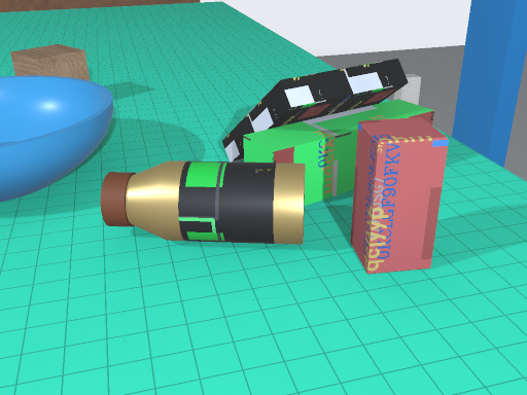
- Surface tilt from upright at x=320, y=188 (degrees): 0
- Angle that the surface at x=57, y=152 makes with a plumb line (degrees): 18
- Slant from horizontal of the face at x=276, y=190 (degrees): 46
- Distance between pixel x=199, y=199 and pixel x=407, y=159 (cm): 10.3
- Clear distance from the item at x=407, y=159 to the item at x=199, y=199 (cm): 2.6
